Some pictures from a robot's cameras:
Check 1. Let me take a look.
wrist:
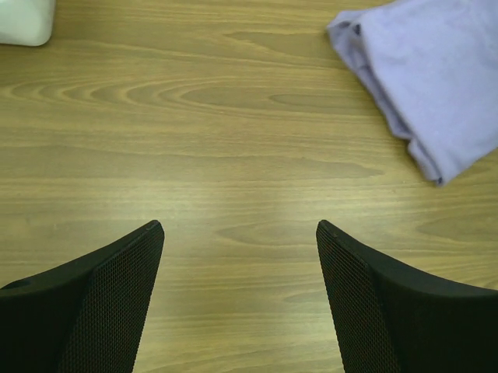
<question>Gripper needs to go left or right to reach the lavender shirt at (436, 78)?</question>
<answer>right</answer>
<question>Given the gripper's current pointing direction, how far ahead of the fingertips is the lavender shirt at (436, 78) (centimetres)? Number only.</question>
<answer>23.6</answer>
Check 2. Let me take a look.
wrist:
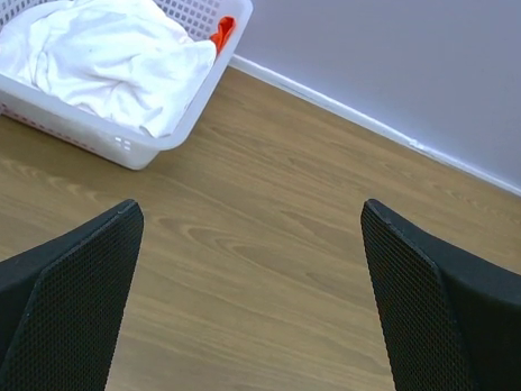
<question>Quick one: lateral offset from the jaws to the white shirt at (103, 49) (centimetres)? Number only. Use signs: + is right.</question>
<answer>-19.3</answer>
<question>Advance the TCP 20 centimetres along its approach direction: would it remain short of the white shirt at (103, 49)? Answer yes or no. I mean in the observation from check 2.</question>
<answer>yes</answer>
